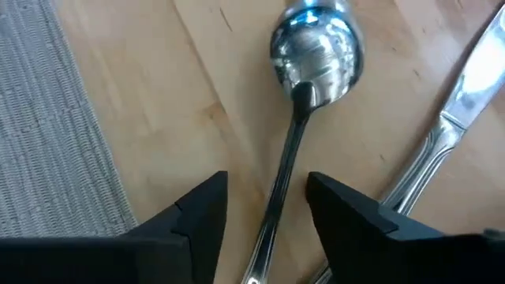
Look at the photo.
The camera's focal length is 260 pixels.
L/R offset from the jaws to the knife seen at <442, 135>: right 70 millimeters
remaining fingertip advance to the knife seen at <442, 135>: 6 millimeters
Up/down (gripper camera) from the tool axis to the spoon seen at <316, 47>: up
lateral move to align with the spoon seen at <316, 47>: right 13 millimeters
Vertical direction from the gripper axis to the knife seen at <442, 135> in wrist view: up
